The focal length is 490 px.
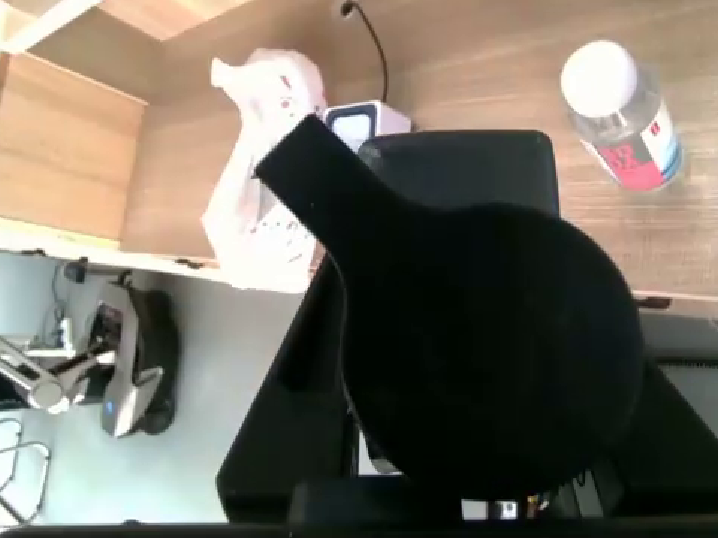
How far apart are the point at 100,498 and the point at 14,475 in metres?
0.975

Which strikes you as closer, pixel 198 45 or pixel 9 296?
pixel 198 45

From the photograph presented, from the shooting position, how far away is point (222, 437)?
6.017ft

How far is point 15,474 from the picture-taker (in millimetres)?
2873

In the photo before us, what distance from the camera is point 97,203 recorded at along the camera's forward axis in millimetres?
1029

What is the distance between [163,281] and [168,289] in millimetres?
56

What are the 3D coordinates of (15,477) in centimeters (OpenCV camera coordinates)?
(-189.3, 115.9, 286.5)

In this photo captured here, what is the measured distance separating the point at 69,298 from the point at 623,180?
10.060ft

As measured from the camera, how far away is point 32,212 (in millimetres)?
952

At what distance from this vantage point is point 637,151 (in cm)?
30.2

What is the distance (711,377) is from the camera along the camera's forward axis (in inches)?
34.28

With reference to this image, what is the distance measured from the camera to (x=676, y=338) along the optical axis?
920 millimetres

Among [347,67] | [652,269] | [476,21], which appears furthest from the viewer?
[347,67]

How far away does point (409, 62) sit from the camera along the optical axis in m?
0.617

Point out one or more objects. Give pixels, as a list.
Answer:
- black box [483,169]

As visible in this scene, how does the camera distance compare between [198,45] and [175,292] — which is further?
[175,292]

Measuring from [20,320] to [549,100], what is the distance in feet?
11.471

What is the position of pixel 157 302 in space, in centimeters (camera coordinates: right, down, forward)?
(-87.5, 14.6, 222.5)
